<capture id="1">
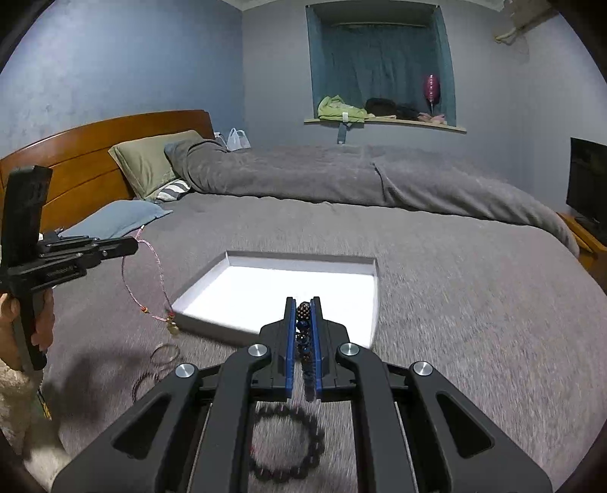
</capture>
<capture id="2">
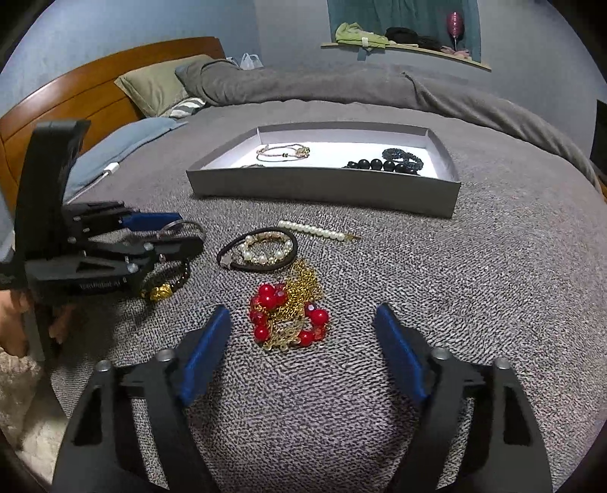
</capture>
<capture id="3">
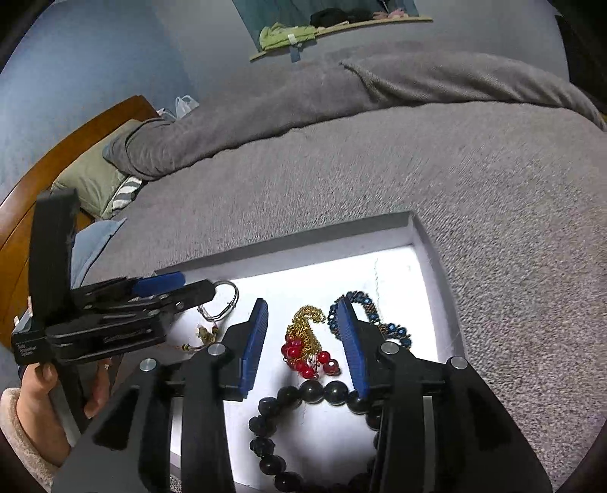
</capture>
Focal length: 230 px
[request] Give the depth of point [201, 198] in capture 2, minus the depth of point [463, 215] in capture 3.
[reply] 0.093 meters.
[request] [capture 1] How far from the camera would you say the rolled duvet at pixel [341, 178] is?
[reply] Roughly 0.774 meters.
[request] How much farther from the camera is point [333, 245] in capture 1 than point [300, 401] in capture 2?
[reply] 0.417 meters.
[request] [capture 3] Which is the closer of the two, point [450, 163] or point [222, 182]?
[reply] Point [450, 163].
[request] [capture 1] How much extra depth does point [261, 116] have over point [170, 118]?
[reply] Roughly 0.940 meters.
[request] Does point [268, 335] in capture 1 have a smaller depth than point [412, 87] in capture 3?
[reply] Yes.
